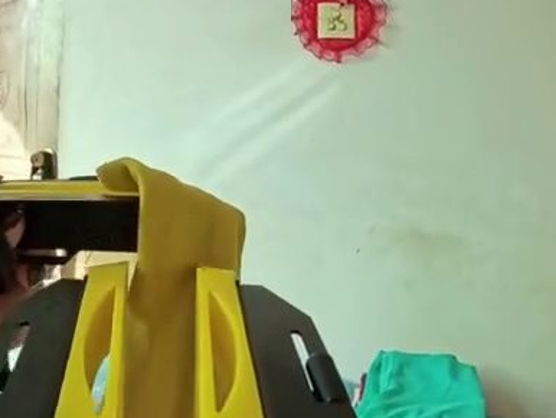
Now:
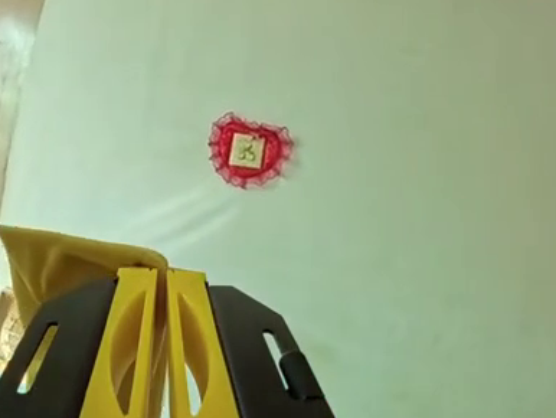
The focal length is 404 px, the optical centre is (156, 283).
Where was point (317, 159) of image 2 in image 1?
[415, 22]
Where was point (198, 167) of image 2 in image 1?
[283, 46]
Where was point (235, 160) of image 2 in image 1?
[324, 33]
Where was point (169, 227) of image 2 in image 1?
[259, 116]
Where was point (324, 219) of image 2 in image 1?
[434, 90]
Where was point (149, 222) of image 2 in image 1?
[234, 115]
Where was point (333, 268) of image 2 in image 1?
[451, 145]
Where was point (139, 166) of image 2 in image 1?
[211, 56]
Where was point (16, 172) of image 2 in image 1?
[71, 90]
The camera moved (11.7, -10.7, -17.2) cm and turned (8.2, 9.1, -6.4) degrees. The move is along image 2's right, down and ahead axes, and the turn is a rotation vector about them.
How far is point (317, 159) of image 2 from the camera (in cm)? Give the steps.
In image 1: (415, 22)
Lens distortion: too large to triangulate
Estimated depth ≈ 123.8 cm
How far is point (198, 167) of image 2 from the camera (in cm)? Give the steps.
In image 1: (283, 46)
Lens distortion: too large to triangulate
Estimated depth ≈ 139.3 cm
